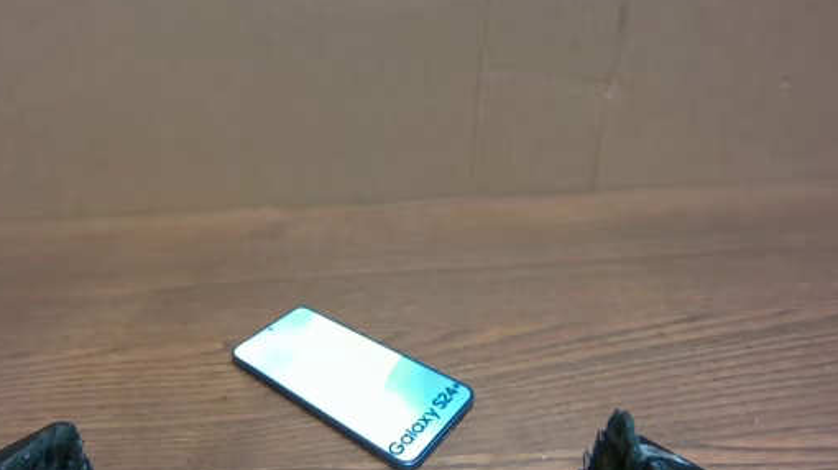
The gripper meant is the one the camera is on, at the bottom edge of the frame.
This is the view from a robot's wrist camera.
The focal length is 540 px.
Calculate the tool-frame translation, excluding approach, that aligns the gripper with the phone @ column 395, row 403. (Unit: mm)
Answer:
30 right / 150 down
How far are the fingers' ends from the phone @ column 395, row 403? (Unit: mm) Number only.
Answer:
243
